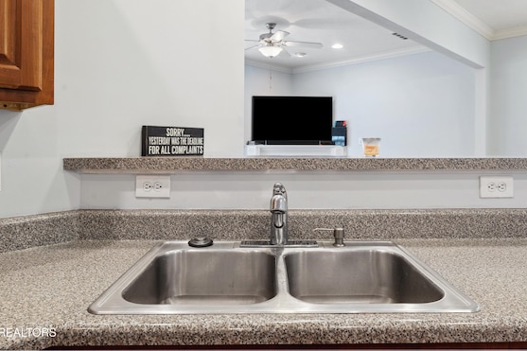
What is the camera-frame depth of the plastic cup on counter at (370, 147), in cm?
152.1
